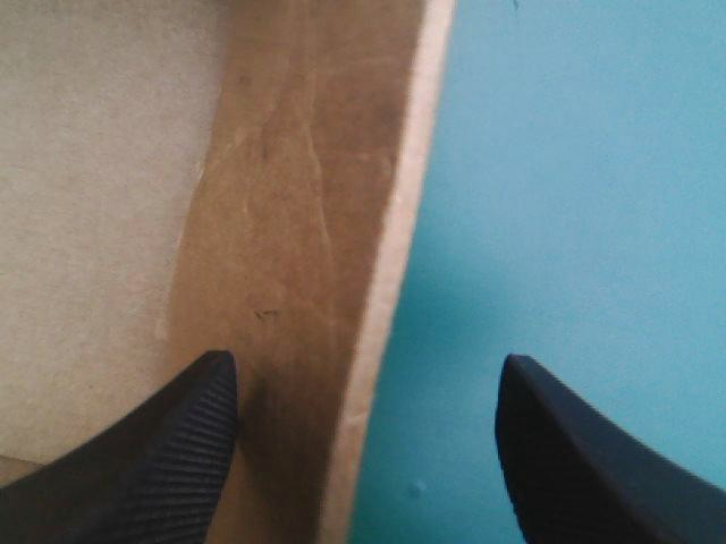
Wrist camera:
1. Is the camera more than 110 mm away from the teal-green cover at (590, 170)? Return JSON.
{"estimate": true}
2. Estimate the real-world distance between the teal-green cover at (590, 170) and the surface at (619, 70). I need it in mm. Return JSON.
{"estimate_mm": 34}
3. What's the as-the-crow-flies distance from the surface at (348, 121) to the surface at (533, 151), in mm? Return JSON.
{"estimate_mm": 103}
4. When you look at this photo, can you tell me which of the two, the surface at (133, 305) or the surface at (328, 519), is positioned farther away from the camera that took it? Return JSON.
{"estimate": "surface at (133, 305)"}
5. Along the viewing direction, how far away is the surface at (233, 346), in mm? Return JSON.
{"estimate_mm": 137}
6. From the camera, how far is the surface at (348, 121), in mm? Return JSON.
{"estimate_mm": 105}
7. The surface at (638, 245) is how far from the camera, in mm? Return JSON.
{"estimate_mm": 188}
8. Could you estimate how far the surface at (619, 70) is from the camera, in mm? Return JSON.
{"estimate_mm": 187}
